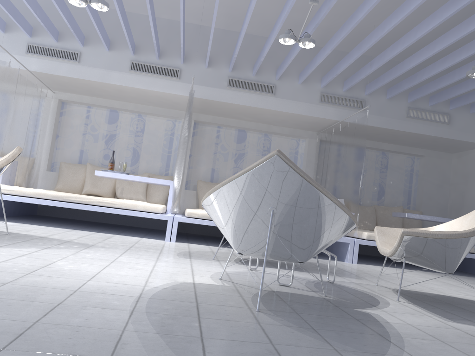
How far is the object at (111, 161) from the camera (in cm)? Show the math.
Endpoints: (113, 150), (110, 170)
Actual span ≈ 27.7 cm
Apparent span = √((113 - 110)² + (170 - 150)²) = 20 px
Focal length ≈ 410 px
Distance = focal length × actual span / apparent span = 410 × 27.7 / 20 = 567.9 cm
